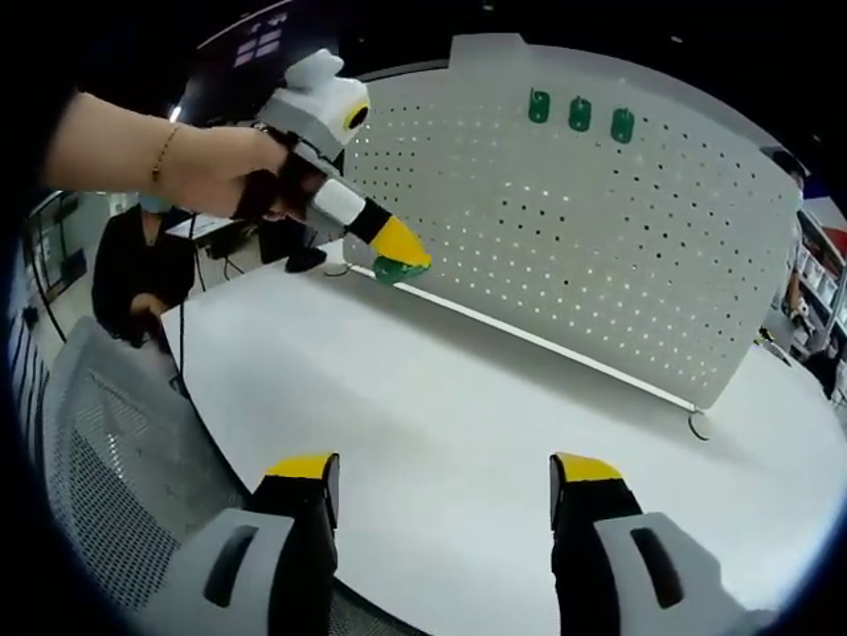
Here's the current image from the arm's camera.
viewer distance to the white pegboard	262 mm
